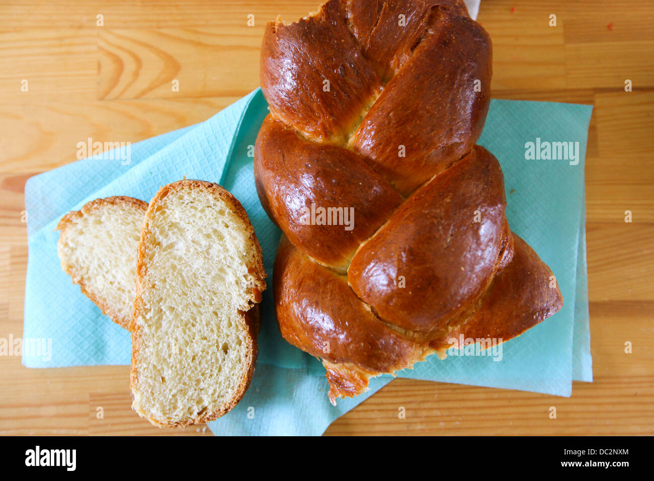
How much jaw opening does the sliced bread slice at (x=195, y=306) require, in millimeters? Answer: 66 millimeters
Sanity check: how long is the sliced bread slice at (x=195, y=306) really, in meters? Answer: 0.133 meters
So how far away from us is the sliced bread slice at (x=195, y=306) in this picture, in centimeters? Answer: 31.9 centimeters
